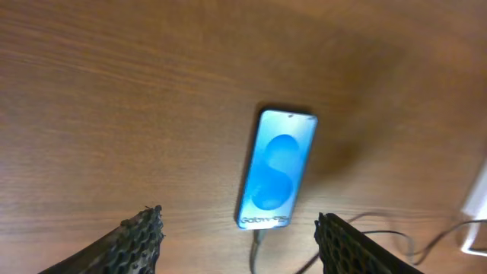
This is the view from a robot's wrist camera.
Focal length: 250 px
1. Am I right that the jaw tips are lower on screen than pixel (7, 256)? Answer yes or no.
No.
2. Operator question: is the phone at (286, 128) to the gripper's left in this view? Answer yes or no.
No.
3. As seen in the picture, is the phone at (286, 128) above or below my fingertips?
Above.
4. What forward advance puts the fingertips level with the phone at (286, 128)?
About 7.4 inches.
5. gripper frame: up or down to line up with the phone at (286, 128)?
Down.
